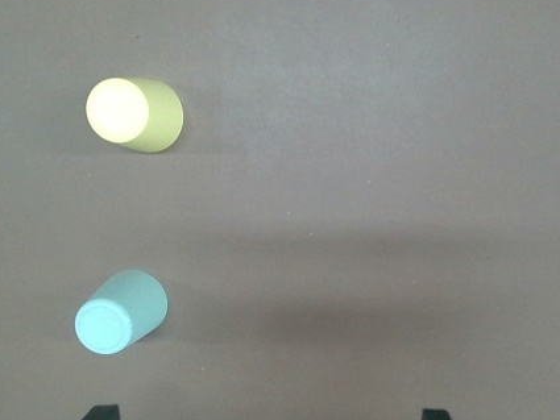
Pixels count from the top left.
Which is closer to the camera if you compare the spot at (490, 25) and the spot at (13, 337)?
spot at (490, 25)

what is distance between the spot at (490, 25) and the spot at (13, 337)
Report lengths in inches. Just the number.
24.2

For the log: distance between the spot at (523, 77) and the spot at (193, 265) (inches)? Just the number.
15.5

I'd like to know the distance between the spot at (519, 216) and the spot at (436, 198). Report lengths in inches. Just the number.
3.5

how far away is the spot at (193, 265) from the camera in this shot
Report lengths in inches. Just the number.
22.0

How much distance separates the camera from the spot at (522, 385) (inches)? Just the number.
21.3

